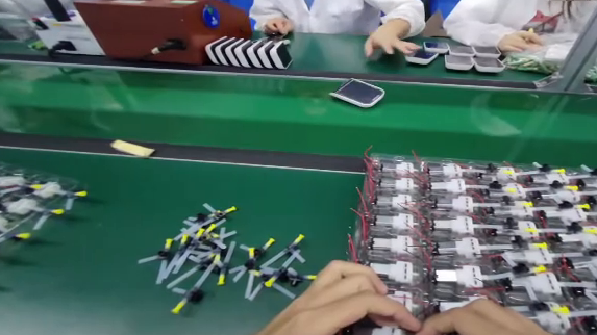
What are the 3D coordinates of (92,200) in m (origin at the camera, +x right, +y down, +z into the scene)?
(-0.246, 0.048, 0.478)

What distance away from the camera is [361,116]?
0.590 m

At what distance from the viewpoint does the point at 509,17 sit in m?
0.810

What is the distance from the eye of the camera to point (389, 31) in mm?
752

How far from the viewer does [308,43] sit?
1.131 metres

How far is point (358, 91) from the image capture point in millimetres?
595

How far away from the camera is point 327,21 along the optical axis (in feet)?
3.353

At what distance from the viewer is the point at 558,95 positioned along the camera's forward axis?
1.956 ft

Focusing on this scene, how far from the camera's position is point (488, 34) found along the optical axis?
2.426 ft

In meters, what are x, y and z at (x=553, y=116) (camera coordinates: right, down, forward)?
(0.578, -0.149, 0.637)

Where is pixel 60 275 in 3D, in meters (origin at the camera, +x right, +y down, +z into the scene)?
(-0.228, 0.136, 0.407)

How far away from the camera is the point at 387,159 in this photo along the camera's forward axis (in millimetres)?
399
